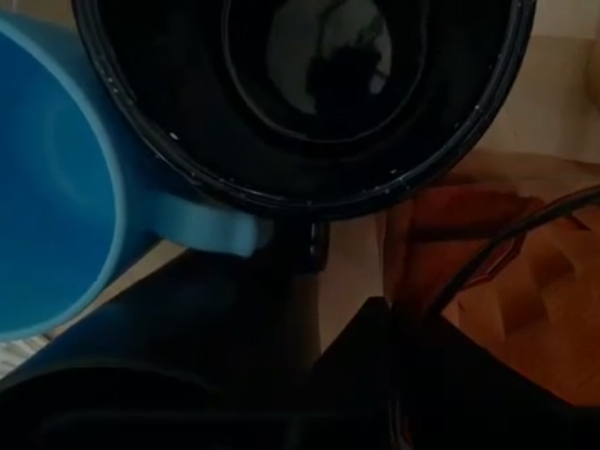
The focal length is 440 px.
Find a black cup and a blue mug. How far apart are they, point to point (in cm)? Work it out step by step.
Black cup: pixel (312, 103), depth ~ 19.1 cm
Blue mug: pixel (54, 200), depth ~ 16.7 cm
Offset in the image plane ~ 10.7 cm
Depth offset = 19.1 - 16.7 = 2.4 cm
Distance = sqrt(offset in the image plane**2 + depth offset**2) = sqrt(10.7**2 + 2.4**2) = 11.0 cm
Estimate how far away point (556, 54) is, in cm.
22.4
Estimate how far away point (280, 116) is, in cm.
18.5
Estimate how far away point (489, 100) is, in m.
0.101
